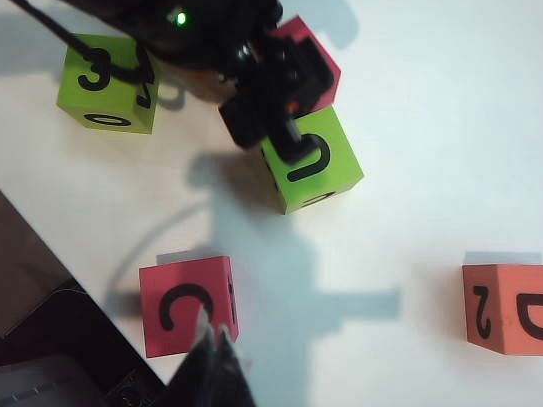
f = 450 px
**Question:** Does the hand show up to the right of the orange block at pixel x=516, y=304 in the frame? (yes/no)
**Answer:** no

**Question:** Does the distance from the fingertips to the lime green cube at pixel x=329, y=171, in a straight line, come to more than 3.1in? (yes/no)
**Answer:** yes

**Question:** Judging by the image, which way, down or up, should the lime green cube at pixel x=329, y=171 go to reach the orange block at pixel x=516, y=304?
**Answer:** down

